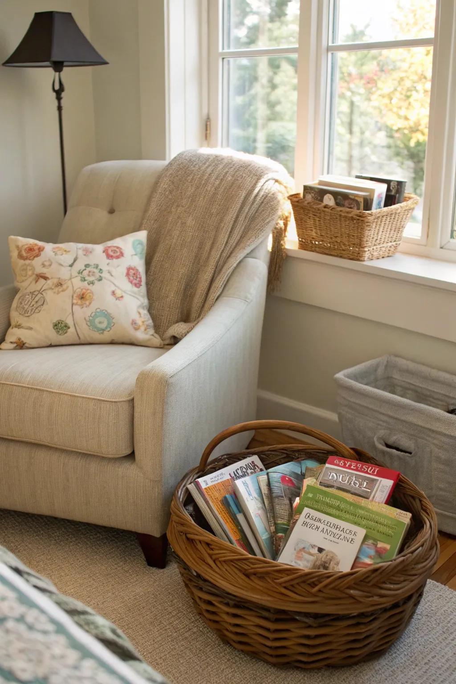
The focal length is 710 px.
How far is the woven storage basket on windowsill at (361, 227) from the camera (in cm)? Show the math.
Opposite edges: (290, 202), (418, 202)
Actual span ≈ 36.5 cm
Span in the image = 418 - 290 = 128 px
Distance from the camera = focal length × actual span / span in the image = 710 × 36.5 / 128 = 202.5 cm
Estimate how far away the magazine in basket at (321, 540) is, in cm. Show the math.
Opposite edges: (289, 534), (355, 559)
Actual span ≈ 13.8 cm
Span in the image = √((355 - 289)² + (559 - 534)²) = 71 px
Distance from the camera = focal length × actual span / span in the image = 710 × 13.8 / 71 = 138.0 cm
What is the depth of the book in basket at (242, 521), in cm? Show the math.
Opposite edges: (227, 494), (258, 556)
Actual span ≈ 14.8 cm
Span in the image = √((258 - 227)² + (556 - 494)²) = 69 px
Distance from the camera = focal length × actual span / span in the image = 710 × 14.8 / 69 = 152.3 cm
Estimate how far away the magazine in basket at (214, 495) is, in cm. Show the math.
Opposite edges: (252, 456), (252, 554)
Actual span ≈ 21.3 cm
Span in the image = 554 - 456 = 98 px
Distance from the camera = focal length × actual span / span in the image = 710 × 21.3 / 98 = 154.3 cm
